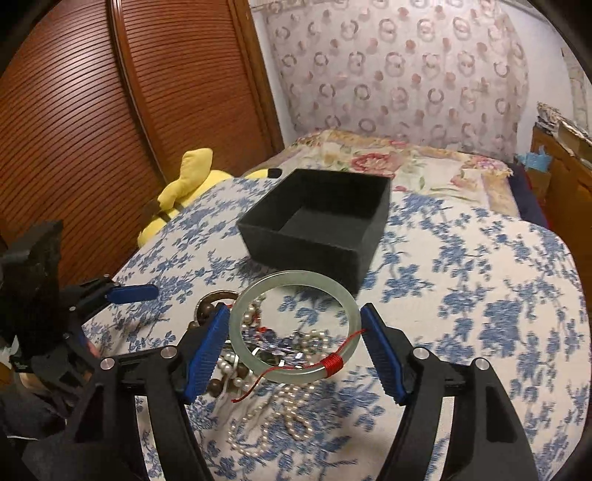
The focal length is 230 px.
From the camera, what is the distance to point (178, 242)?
33.2 cm

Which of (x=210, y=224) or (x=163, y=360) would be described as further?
(x=210, y=224)

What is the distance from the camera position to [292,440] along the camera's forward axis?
119 mm

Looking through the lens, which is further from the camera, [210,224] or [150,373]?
[210,224]

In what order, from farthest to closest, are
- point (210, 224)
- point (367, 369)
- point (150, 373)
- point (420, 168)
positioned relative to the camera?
point (420, 168), point (210, 224), point (367, 369), point (150, 373)

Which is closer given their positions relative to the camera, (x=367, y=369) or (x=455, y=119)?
(x=367, y=369)

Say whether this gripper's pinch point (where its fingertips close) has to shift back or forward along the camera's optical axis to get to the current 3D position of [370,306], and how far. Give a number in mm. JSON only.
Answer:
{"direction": "back", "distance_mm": 20}

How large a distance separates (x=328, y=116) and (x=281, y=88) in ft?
1.834

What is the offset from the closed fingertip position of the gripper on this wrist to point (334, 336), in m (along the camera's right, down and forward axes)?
(0.031, 0.035, 0.048)

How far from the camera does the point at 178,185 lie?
0.594m

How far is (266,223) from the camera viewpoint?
264 millimetres

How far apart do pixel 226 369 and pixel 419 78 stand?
2103mm

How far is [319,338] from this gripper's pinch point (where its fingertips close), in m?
0.062

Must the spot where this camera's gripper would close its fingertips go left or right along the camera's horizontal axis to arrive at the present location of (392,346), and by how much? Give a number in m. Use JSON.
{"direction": "right", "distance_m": 0.037}

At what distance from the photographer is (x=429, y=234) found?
0.769 feet

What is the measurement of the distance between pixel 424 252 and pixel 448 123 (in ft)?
6.339

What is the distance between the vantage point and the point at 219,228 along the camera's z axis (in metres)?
0.334

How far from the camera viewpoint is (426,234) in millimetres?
236

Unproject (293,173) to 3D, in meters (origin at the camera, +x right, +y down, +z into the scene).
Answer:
(-0.002, -0.100, 0.287)

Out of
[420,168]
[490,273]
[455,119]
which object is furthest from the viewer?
[455,119]

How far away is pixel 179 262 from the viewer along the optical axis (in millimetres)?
294

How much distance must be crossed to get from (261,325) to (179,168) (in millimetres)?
887

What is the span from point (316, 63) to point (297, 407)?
2266 mm

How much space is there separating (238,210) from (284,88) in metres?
2.119

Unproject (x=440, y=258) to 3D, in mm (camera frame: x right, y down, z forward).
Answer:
(154, 10, 205)

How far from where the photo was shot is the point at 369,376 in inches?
5.73

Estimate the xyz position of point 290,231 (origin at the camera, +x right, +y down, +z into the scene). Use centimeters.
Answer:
(-0.6, -2.2, 28.5)
